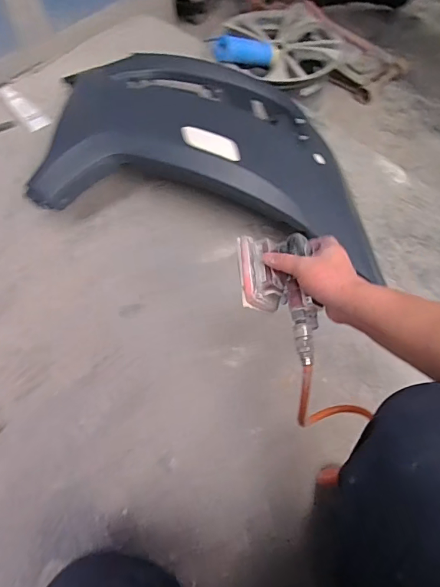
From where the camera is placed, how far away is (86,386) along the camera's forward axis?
0.704 metres

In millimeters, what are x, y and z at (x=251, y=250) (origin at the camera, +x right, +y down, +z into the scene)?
(43, -58, 542)

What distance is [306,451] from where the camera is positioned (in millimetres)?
666

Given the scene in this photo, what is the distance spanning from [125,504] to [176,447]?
0.114m

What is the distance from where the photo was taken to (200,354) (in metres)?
0.762

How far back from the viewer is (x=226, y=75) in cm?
106.9

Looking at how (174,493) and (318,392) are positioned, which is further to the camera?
(318,392)

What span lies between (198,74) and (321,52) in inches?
25.51

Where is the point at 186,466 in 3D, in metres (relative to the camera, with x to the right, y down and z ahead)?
(-0.057, 0.289, 0.664)

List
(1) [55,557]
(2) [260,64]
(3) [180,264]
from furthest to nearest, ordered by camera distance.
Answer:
(2) [260,64] > (3) [180,264] > (1) [55,557]

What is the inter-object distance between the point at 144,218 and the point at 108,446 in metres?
0.490

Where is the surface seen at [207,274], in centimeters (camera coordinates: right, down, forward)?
(-2.7, -4.1, 84.3)

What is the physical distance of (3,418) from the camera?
663 millimetres

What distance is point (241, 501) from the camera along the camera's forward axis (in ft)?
2.115

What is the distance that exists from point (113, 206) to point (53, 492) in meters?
0.594

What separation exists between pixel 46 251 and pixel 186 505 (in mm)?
567

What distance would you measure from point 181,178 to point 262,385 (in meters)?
0.552

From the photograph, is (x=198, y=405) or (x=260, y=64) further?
(x=260, y=64)

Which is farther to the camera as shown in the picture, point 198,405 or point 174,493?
point 198,405

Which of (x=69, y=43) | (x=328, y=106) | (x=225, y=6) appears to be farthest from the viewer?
(x=225, y=6)

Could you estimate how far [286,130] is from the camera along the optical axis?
0.939 metres

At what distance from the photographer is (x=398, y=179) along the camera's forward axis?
1.144 metres

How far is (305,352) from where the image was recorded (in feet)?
1.536
